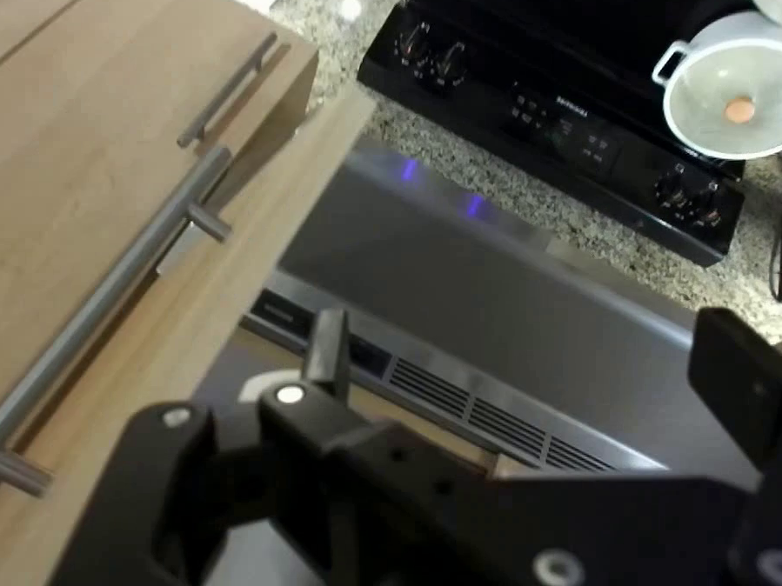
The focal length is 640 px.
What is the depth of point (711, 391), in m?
0.151
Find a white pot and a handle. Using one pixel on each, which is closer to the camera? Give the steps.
White pot: pixel (746, 67), depth ≈ 111.5 cm
Handle: pixel (194, 132), depth ≈ 69.3 cm
Depths: 69.3 < 111.5
Closer to the camera: handle
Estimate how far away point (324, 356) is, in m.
0.130
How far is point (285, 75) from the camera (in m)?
0.785
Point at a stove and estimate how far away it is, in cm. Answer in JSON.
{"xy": [518, 45], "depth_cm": 129.4}
